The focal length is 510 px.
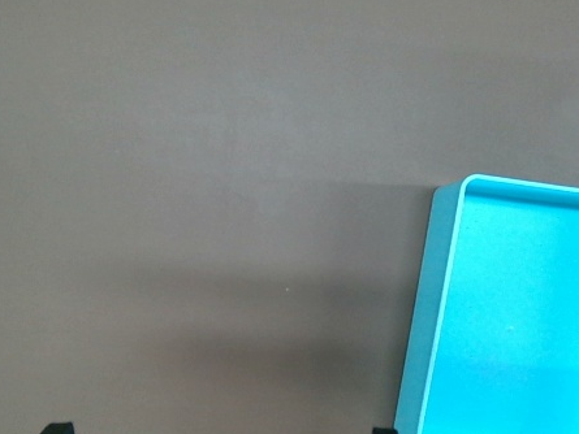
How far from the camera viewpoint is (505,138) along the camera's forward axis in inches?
22.47

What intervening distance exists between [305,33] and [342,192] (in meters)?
0.175

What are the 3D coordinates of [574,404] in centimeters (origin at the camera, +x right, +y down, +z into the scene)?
(33.2, 22.0, 58.7)

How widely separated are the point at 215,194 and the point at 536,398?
0.440 meters

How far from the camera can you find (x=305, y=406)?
57.3 cm

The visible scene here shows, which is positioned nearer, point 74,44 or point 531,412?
point 74,44

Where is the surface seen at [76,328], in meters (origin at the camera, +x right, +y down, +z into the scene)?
(-0.245, 0.127, 0.555)

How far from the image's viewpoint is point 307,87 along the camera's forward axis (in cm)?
55.7

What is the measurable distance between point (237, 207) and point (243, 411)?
0.237 meters

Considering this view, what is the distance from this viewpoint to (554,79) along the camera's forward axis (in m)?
0.570

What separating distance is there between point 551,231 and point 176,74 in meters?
0.448

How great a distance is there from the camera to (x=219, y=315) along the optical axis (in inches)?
22.15

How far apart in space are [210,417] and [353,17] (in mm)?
474

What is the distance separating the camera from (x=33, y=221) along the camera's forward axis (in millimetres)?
547

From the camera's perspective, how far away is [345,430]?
576 millimetres

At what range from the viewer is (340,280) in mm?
568

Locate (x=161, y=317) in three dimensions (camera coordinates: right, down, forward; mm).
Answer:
(-145, 115, 559)

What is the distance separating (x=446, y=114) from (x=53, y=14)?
436 millimetres

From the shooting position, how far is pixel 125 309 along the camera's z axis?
0.557 m

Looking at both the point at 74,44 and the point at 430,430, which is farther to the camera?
the point at 430,430
